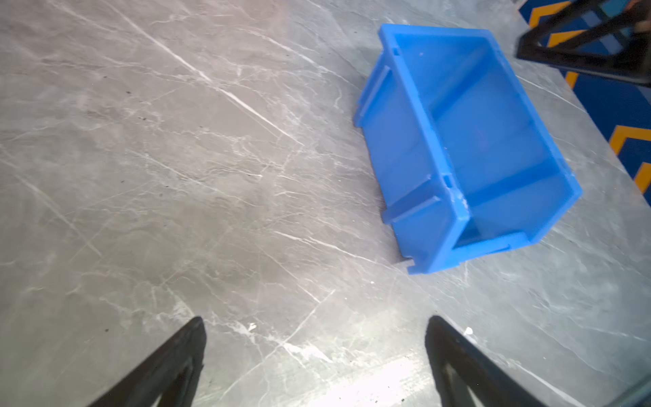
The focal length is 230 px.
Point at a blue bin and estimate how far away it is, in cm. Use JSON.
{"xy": [480, 187], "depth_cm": 30.7}
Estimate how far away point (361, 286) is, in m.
0.26
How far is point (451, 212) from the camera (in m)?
0.18
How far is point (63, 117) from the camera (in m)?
0.25
